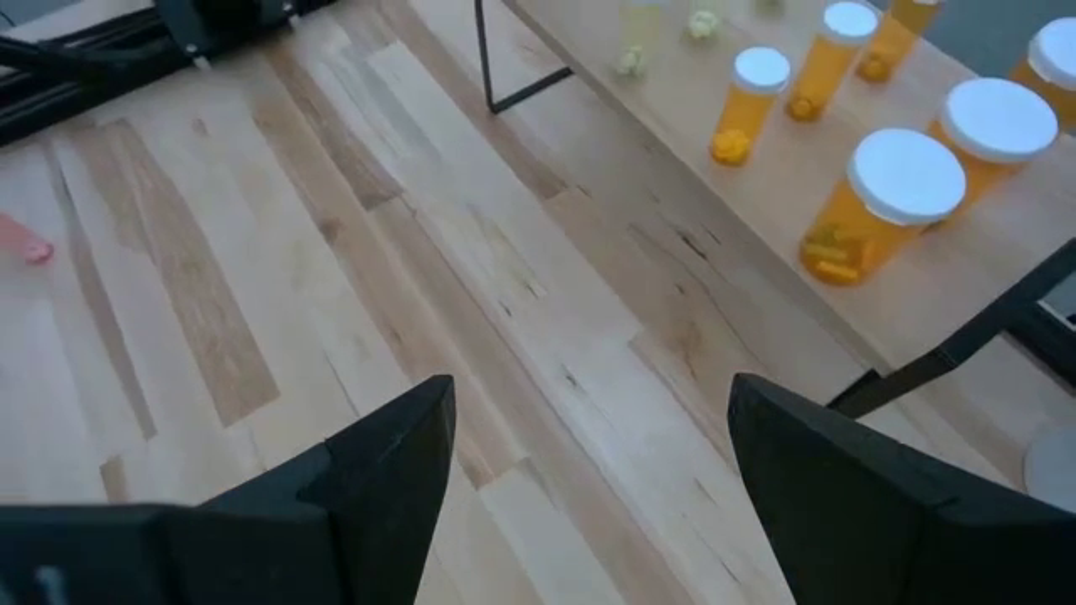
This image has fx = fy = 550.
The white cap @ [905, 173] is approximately 5 cm in width.
